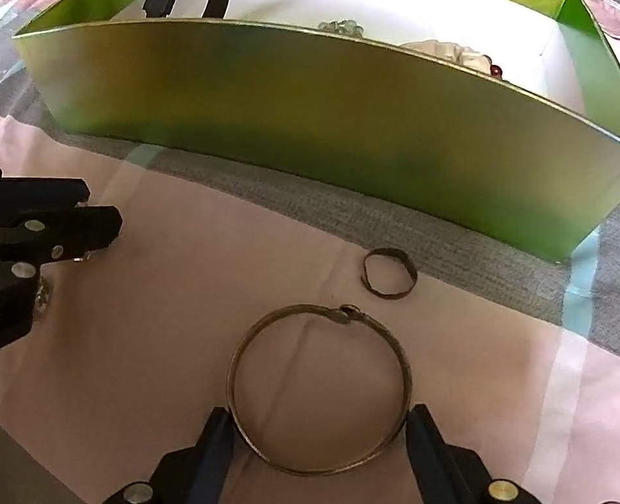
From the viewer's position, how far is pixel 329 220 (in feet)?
0.528

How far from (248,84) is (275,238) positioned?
0.199 feet

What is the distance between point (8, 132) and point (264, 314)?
0.221 m

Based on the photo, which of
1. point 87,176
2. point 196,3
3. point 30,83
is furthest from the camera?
point 196,3

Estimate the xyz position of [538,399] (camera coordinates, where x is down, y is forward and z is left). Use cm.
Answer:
(5.2, 12.4, -8.5)

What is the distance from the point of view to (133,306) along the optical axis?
142mm

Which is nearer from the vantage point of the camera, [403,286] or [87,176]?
[403,286]

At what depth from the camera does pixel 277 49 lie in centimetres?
12.0

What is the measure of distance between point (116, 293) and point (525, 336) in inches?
6.34

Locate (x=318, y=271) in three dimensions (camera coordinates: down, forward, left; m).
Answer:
(0.007, 0.149, -0.003)

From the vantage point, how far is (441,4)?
0.816 ft

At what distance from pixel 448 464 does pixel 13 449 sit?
0.155 meters

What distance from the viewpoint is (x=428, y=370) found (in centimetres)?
13.0

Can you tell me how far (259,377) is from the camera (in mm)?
129

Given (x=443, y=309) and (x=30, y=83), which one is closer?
(x=443, y=309)

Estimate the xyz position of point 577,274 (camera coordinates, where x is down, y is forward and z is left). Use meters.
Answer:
(0.005, 0.151, -0.120)

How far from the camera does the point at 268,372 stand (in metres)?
0.130

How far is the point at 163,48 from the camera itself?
0.428 feet

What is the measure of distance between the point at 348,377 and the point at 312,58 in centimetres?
10.6

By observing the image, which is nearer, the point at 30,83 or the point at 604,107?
the point at 604,107

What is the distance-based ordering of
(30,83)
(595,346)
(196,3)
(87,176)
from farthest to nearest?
(196,3)
(30,83)
(87,176)
(595,346)

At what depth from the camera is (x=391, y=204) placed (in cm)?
16.6

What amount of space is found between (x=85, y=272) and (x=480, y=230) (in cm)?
16.6
